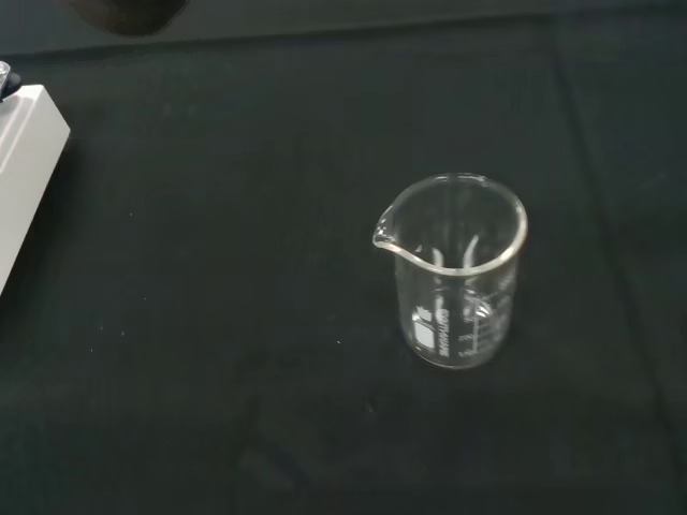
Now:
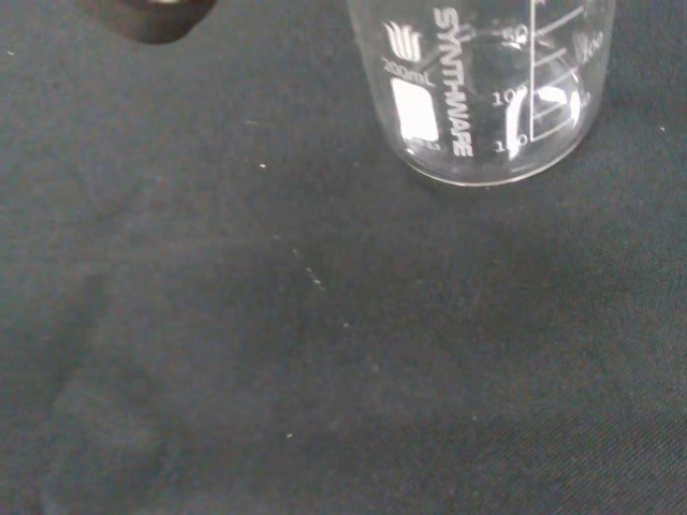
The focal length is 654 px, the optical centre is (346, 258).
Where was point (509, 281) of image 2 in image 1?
[462, 418]
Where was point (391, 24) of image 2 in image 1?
[420, 307]
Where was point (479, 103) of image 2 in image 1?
[453, 338]
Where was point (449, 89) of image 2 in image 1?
[440, 332]
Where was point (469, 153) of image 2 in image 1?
[447, 355]
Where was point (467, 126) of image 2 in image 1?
[447, 345]
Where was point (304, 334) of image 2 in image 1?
[364, 436]
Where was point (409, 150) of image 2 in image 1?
[417, 348]
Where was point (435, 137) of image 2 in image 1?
[432, 347]
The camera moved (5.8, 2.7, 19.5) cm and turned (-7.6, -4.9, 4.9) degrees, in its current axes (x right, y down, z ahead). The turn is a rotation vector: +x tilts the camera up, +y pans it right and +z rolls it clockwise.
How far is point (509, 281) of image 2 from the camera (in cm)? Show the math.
Same point in image 1: (462, 418)
Lens distortion: small
With the camera's turn undone = (462, 418) rotated by (7.6, 4.9, -4.9) degrees = (527, 318)
Shift in y = 318 - 281 = 37 px
Pixels from centre = 318 - 258 = 60 px
Depth = (focal length × move down - pixels from centre × move ahead) / shift = (654 × 2.7 - 60 × 19.5) / 37 = (1765.8 - 1170) / 37 = 595.8 / 37 = 16.1 cm
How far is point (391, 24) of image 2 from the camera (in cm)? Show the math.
Same point in image 1: (420, 307)
Lens distortion: small
With the camera's turn undone = (420, 307) rotated by (7.6, 4.9, -4.9) degrees = (478, 211)
Shift in y = 211 - 24 = 187 px
Pixels from centre = 211 - 258 = -47 px
Depth = (focal length × move down - pixels from centre × move ahead) / shift = (654 × 2.7 - (-47) × 19.5) / 187 = (1765.8 - (-916.5)) / 187 = 2682.3 / 187 = 14.3 cm
